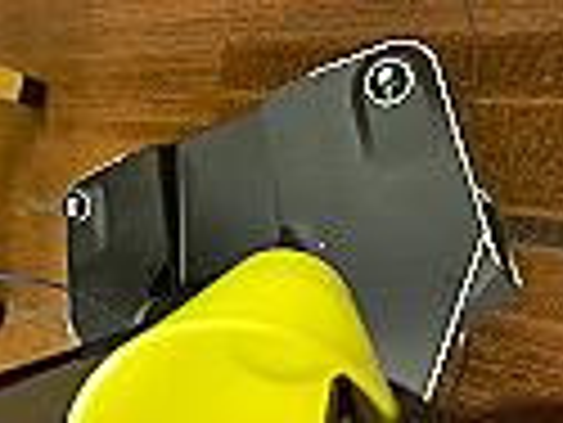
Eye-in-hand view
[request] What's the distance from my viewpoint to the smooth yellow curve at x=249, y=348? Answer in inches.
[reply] roughly 5.5 inches
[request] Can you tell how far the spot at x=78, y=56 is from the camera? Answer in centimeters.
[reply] roughly 111.5 centimeters
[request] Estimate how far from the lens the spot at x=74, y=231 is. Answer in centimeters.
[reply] roughly 70.9 centimeters
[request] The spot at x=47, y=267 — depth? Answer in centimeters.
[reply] roughly 116.0 centimeters
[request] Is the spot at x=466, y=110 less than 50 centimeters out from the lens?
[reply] no
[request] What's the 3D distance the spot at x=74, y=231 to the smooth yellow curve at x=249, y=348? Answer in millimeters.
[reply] roughly 663 millimeters
